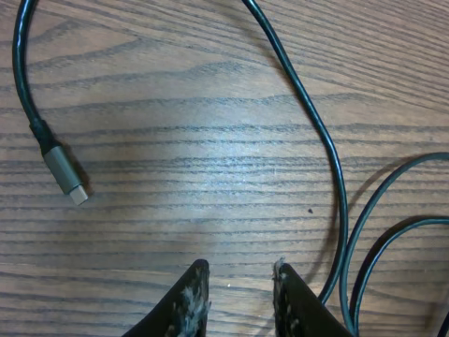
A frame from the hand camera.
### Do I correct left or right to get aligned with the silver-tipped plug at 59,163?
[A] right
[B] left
B

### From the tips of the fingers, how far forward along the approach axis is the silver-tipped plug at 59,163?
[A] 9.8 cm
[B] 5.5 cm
B

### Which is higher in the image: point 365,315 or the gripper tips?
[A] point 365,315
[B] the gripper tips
B

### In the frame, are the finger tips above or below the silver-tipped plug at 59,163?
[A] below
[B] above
A

